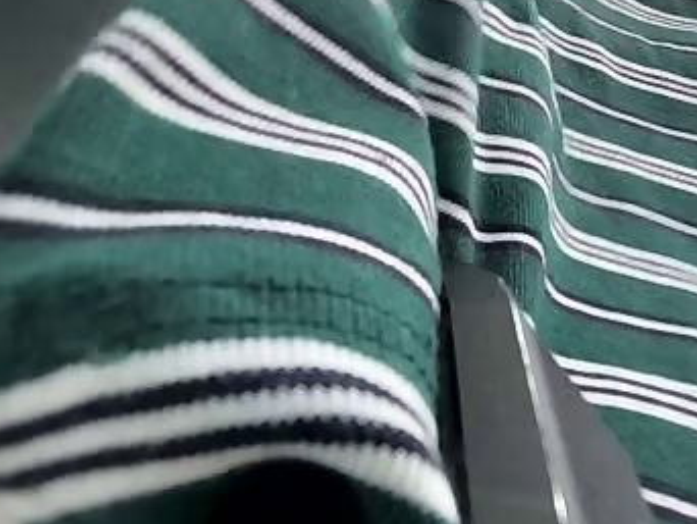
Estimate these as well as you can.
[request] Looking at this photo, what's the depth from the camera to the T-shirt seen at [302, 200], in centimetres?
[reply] 6.5 centimetres
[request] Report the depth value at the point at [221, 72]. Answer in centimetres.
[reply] 6.8 centimetres
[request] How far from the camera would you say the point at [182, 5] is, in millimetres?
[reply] 68 millimetres
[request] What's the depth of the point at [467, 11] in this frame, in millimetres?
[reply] 107 millimetres
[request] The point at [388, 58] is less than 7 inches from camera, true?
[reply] yes
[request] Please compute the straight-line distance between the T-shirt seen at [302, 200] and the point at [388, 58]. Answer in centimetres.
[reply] 2.9 centimetres
